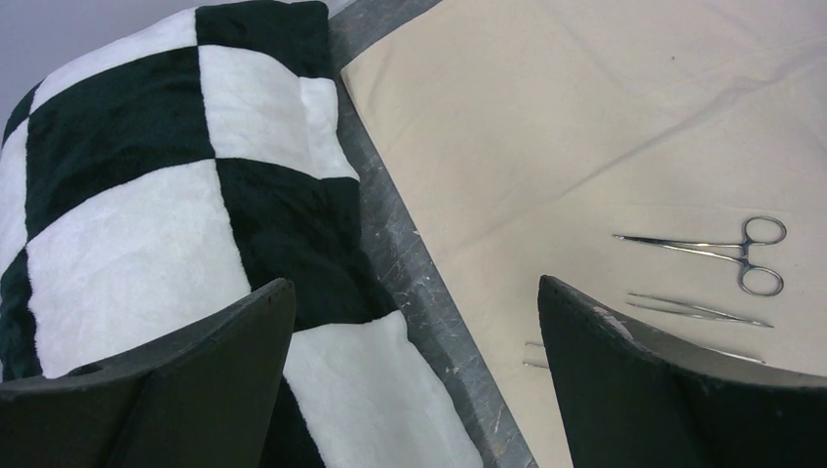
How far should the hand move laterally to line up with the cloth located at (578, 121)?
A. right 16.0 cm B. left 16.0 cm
A.
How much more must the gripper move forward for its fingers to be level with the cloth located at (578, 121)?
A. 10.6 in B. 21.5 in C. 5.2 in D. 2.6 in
A.
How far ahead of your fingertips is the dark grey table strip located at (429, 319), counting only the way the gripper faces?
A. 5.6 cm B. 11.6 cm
B.
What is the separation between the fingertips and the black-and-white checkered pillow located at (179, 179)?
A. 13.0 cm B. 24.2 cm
B.
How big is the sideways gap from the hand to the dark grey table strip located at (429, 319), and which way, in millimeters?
right 12 mm
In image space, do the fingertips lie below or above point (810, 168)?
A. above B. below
B.
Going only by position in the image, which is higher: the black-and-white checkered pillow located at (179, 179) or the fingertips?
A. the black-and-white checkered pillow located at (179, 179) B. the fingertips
A.
